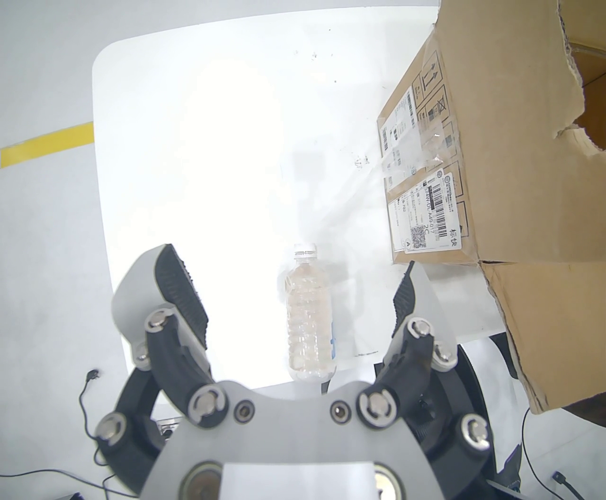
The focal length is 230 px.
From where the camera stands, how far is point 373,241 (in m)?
0.354

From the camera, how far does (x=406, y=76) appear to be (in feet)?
0.841

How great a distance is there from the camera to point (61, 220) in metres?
0.333

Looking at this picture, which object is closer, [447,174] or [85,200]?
[447,174]

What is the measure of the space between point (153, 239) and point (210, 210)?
97mm

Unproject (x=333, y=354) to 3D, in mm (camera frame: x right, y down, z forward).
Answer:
(51, 130, 288)

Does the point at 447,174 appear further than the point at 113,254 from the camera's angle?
No

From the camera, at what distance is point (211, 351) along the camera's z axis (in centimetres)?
33.6

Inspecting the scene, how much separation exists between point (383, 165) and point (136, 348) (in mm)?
383

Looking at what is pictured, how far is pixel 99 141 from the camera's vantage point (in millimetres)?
335

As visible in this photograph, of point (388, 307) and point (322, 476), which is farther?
point (388, 307)

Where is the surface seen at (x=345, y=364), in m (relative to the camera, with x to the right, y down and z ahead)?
(0.081, 0.172, 0.346)

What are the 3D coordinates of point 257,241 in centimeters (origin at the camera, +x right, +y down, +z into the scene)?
(-5.5, -1.8, 34.5)

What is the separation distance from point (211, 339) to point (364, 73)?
1.609ft

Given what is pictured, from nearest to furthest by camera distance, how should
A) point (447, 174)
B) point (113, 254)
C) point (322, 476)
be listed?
1. point (322, 476)
2. point (447, 174)
3. point (113, 254)

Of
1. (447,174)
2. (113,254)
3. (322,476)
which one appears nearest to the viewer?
(322,476)

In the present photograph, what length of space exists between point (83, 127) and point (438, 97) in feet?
1.642

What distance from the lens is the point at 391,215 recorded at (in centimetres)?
34.5

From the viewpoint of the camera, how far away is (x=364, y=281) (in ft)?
1.155

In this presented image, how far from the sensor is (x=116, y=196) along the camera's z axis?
335 mm

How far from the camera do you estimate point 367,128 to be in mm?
357

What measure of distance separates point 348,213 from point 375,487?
336 mm

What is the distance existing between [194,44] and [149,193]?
25.7 centimetres
